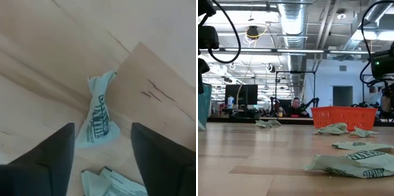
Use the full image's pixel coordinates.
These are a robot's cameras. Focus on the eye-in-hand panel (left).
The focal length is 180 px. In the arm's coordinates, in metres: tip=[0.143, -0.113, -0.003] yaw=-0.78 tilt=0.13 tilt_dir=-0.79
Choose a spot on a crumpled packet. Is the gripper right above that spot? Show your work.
Crumpled packet: pixel (97, 116)
Going straight down, the gripper lands at: (100, 120)
Error right in the picture ≈ -0.003 m
Error up in the picture ≈ 0.003 m
Picture right, in the arm's axes = (cos(yaw), sin(yaw)) = (cos(-0.78), sin(-0.78)) = (0.711, -0.703)
Picture up, in the arm's axes = (-sin(yaw), cos(yaw)) = (0.703, 0.711)
Move = error right * picture right + error up * picture up = -0.003 * (0.711, -0.703) + 0.003 * (0.703, 0.711) = (0.000, 0.004) m
Target = tip + move = (0.143, -0.113) + (0.000, 0.004) = (0.143, -0.109) m
Distance to move = sqrt(0.000^2 + 0.004^2) = 0.004 m
Lined up (within 0.02 m)? 0.004 < 0.02, so yes
